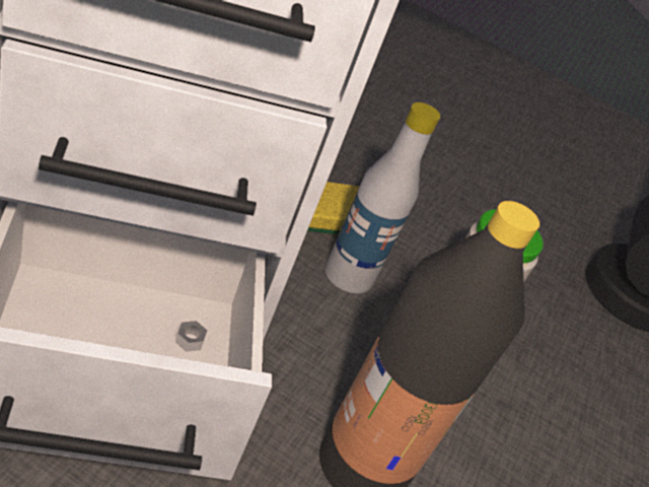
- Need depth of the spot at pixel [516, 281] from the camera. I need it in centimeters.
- Depth: 54.8 centimeters.
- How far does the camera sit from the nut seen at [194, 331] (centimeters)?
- Close to 75.2 centimeters.
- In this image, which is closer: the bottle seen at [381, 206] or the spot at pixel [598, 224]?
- Closer: the bottle seen at [381, 206]
